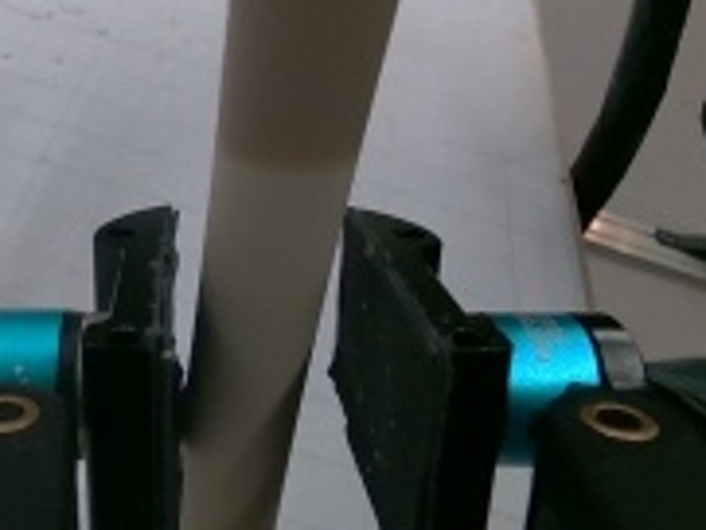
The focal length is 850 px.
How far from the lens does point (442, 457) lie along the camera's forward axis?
0.260ft

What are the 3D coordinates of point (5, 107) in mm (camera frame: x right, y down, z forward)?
(-120, -55, 276)

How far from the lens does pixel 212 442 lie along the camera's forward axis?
9.1cm

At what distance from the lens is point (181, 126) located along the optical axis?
0.996 ft

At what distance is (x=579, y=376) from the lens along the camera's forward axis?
0.084m

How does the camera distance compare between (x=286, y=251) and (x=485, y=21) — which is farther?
(x=485, y=21)

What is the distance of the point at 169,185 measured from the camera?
281mm

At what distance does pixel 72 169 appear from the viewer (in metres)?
0.269

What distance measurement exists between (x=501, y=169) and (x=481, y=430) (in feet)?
0.946

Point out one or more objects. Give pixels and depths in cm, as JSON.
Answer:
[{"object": "handle", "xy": [306, 68], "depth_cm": 7.3}]

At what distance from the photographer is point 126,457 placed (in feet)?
0.247

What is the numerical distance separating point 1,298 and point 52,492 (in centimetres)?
18.6

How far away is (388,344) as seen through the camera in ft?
0.289

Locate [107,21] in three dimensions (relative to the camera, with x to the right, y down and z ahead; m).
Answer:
(-0.099, -0.099, 0.329)

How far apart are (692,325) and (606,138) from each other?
1.149m

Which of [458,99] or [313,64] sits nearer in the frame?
[313,64]

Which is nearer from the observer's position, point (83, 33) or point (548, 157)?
point (83, 33)
